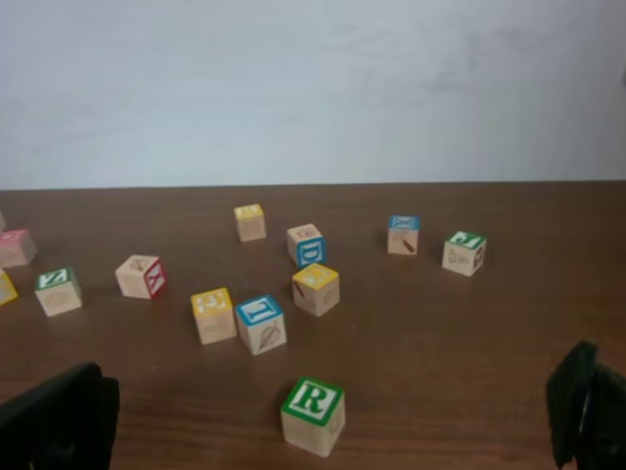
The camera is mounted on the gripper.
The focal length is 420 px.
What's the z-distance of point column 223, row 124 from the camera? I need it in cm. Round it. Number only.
60

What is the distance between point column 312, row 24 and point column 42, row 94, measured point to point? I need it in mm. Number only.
397

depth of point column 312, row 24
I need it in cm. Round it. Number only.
52

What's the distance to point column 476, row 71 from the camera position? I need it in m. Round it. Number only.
0.53

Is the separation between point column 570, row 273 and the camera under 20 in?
yes

